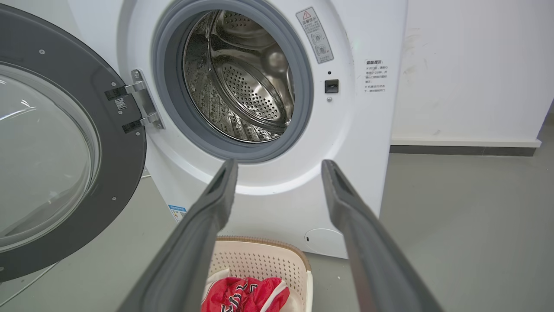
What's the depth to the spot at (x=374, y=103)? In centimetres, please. 33.5 centimetres
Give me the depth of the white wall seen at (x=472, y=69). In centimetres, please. 73.7 centimetres
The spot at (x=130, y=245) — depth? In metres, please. 0.754 metres
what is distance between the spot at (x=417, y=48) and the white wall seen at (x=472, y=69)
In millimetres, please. 208 millimetres
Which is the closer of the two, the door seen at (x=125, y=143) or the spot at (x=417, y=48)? The door seen at (x=125, y=143)
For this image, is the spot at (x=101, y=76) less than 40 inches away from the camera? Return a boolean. True
